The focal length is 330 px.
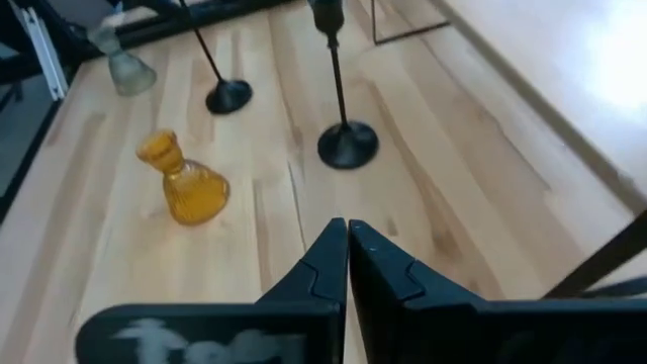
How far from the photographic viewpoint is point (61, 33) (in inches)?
23.14

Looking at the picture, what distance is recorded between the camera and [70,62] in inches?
24.22

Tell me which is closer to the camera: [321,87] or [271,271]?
[271,271]

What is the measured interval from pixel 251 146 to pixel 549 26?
307 millimetres

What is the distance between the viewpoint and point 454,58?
0.435 meters

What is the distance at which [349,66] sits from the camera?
46.4 centimetres

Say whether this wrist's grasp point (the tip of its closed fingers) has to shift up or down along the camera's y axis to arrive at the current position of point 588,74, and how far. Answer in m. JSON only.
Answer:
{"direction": "up", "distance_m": 0.077}

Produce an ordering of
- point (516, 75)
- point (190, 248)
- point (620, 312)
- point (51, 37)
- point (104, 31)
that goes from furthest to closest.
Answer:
point (51, 37), point (104, 31), point (190, 248), point (516, 75), point (620, 312)

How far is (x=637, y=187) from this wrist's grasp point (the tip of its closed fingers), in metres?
0.122

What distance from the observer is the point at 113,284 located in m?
0.321

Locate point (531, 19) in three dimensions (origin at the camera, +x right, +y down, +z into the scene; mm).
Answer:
(137, -107, 214)

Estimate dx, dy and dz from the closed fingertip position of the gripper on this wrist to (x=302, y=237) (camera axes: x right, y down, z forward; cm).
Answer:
(-2.8, 3.3, 20.5)

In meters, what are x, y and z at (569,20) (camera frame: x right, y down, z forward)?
(0.156, -0.102, 0.206)

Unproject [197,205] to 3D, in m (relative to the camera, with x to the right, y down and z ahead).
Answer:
(-0.127, 0.024, 0.338)

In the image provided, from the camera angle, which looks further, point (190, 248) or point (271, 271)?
point (190, 248)

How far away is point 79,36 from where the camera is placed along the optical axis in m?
0.612

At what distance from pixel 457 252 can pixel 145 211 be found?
32.8 centimetres

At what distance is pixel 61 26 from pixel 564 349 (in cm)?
79.1

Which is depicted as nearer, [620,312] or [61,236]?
[620,312]

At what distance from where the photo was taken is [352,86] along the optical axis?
43.6 centimetres

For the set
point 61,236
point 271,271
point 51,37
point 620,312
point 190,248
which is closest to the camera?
point 620,312

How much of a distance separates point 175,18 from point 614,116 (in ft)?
2.237

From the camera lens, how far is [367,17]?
53.6 centimetres

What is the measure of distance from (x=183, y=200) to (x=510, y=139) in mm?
341

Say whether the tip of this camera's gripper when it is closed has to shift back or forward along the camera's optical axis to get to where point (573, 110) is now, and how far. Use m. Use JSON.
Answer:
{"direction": "forward", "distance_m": 0.053}

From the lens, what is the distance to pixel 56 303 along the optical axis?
0.319 m

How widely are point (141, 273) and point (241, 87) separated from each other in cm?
26.9
